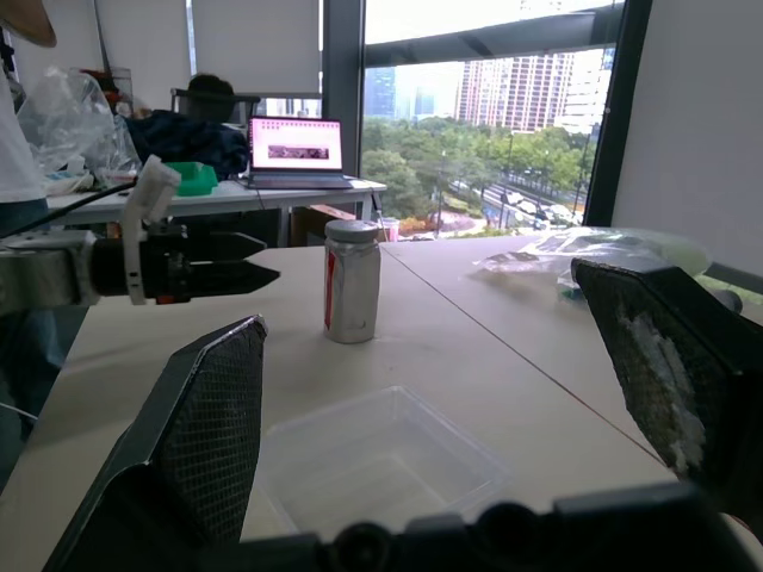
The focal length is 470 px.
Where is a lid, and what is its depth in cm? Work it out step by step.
Location: (342, 231)
Edges: (326, 231), (377, 231)
Apparent size = 377 - 326 = 51 px
Physical size ~ 4.7 cm
Depth = focal length * physical size / apparent size = 470 * 4.7 / 51 = 43.3 cm
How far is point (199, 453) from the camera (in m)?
0.069
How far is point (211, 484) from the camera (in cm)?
7.1
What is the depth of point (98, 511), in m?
0.057
